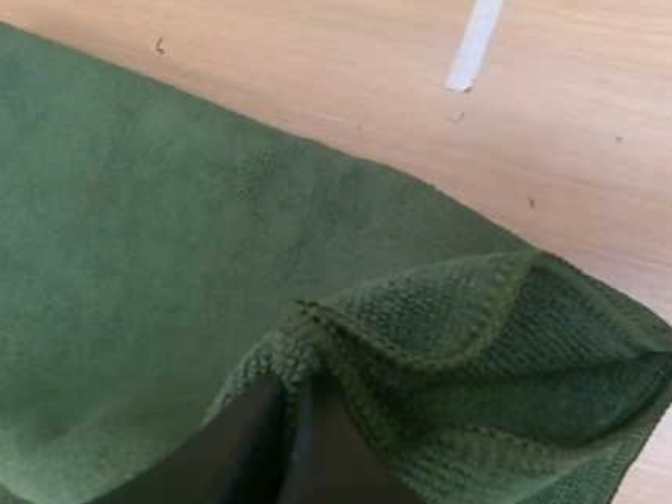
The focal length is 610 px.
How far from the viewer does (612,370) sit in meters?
0.156

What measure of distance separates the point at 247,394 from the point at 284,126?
0.634 feet

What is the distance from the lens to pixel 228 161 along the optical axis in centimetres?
28.0

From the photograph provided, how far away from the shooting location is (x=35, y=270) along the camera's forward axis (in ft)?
0.954

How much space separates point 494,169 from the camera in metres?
0.257

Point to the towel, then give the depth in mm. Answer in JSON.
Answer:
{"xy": [117, 221], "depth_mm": 286}

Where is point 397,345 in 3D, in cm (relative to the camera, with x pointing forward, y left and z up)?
(13.1, -1.3, -2.0)

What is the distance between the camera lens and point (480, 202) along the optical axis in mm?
255

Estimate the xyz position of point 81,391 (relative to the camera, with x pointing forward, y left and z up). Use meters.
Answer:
(0.268, 0.110, -0.060)

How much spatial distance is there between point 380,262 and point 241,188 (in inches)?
2.87

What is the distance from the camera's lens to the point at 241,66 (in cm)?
29.9

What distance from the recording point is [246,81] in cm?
29.6

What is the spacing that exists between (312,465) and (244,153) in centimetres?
21.3

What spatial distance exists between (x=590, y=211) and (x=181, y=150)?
7.19 inches

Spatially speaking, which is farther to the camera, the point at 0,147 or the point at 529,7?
the point at 0,147

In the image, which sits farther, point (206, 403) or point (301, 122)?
point (301, 122)

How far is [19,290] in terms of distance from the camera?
0.952ft

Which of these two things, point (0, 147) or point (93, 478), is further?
point (0, 147)
